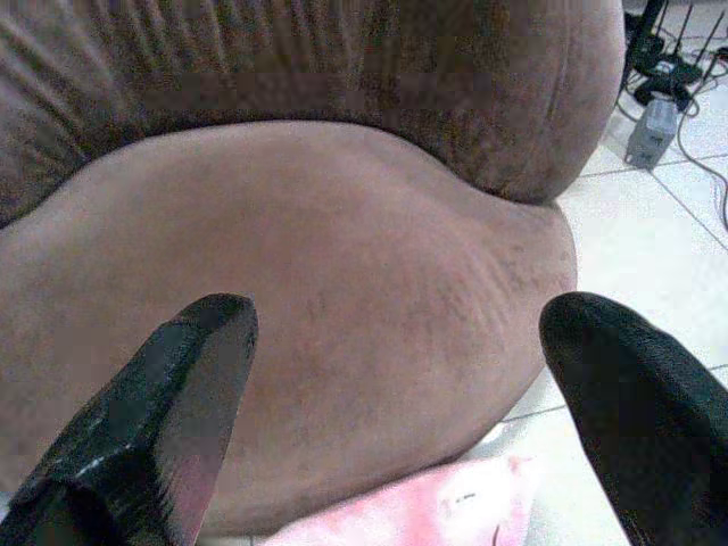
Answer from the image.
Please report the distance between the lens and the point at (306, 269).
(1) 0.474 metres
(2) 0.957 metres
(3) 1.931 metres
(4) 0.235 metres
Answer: (1)
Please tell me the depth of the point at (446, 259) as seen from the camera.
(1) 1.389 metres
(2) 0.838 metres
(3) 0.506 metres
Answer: (3)
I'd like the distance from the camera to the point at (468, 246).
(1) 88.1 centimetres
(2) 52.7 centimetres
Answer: (2)
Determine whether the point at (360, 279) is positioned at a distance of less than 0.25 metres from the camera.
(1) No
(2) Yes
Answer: (1)
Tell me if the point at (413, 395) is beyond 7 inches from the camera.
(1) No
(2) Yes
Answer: (2)
